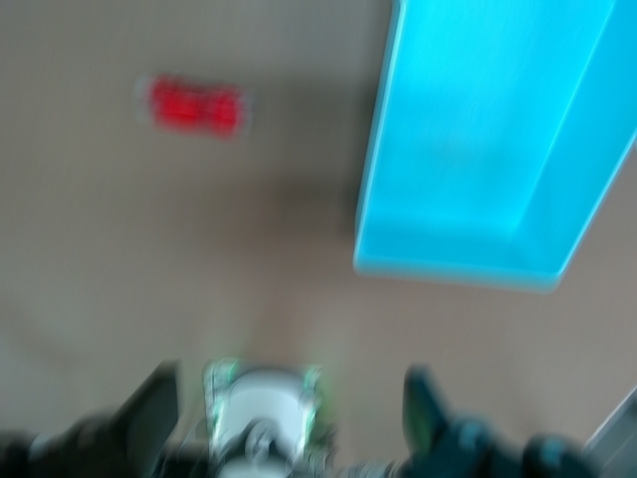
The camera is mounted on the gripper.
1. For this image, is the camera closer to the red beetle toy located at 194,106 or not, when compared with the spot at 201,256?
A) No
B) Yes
B
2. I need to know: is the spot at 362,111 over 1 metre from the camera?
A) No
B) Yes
A
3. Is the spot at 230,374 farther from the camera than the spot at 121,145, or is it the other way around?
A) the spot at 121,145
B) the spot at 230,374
B
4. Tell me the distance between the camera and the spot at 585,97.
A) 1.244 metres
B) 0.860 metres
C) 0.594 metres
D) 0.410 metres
D
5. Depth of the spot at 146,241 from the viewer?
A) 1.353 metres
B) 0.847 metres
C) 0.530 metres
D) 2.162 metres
C
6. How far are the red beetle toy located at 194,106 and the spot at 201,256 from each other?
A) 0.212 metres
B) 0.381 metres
A
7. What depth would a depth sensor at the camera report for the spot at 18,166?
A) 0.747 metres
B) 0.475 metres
B
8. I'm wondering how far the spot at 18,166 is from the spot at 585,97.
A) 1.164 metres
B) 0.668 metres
B
